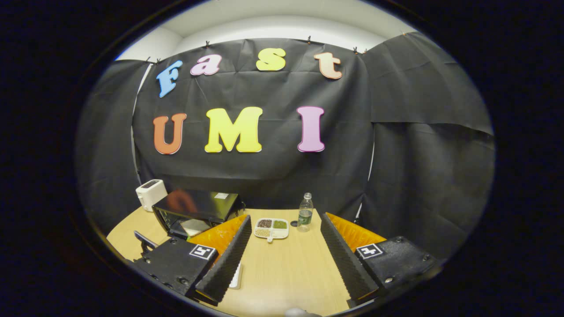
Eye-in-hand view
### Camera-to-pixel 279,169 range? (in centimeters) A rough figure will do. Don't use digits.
seventy-eight centimetres

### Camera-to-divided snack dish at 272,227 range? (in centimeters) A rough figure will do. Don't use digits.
fifty-seven centimetres

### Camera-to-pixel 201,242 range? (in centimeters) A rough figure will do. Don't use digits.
eight centimetres

